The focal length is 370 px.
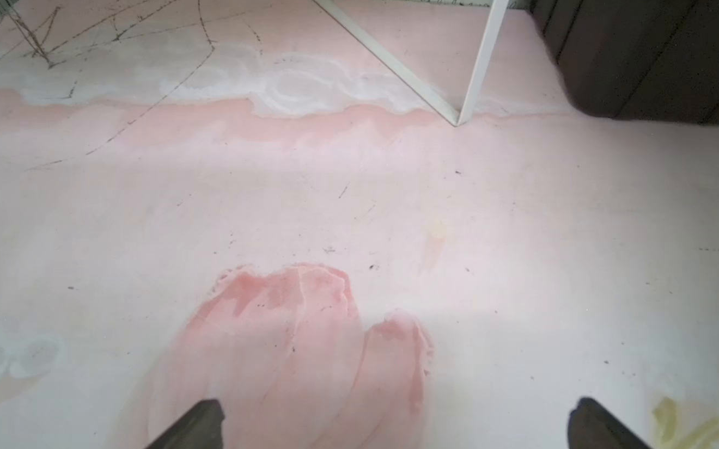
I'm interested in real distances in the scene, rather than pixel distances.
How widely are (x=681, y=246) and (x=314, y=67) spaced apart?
0.266 m

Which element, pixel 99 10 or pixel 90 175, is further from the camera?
pixel 99 10

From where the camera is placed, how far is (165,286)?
18.2 centimetres

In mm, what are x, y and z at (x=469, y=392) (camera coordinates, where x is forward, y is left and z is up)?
(153, -47, -66)

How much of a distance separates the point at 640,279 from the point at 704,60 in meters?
0.143

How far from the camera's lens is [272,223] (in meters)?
0.202

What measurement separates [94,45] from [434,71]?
25.5cm

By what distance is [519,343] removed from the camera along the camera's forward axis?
16.5 cm

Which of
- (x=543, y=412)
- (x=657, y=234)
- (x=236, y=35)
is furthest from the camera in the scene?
(x=236, y=35)

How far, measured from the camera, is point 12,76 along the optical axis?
0.266 meters

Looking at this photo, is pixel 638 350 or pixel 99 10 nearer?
pixel 638 350

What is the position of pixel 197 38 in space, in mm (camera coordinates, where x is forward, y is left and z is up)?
(299, 125, 138)

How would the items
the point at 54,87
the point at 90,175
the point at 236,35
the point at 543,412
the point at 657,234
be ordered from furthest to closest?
the point at 236,35 → the point at 54,87 → the point at 90,175 → the point at 657,234 → the point at 543,412

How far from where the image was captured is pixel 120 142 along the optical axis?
23.3 centimetres

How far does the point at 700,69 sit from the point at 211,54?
340 millimetres

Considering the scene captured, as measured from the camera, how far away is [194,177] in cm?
21.9

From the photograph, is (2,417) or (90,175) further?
(90,175)

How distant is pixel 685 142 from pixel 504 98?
0.134 m

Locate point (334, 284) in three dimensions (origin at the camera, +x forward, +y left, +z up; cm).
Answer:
(18.2, 1.1, -2.7)

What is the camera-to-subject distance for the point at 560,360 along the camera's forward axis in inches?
6.30

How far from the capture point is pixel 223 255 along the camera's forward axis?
0.191 metres

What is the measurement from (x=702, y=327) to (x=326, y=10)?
0.345 metres

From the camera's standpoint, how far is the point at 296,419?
150 millimetres
